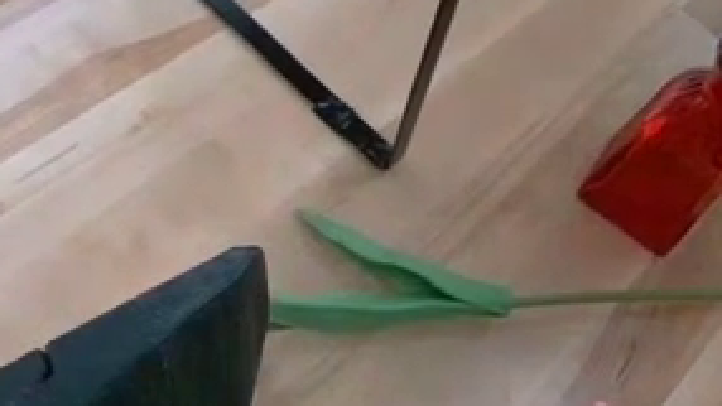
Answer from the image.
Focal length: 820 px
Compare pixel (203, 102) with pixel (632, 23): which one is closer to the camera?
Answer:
Pixel (203, 102).
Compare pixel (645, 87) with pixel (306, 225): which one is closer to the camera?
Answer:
Pixel (306, 225).
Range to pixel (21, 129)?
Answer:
Roughly 36.9 cm.
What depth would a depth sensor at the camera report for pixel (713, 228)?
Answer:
Roughly 39.4 cm.
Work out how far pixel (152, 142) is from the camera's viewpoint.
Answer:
Roughly 37.4 cm.
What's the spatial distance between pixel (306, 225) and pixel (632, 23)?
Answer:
Roughly 22.3 cm.
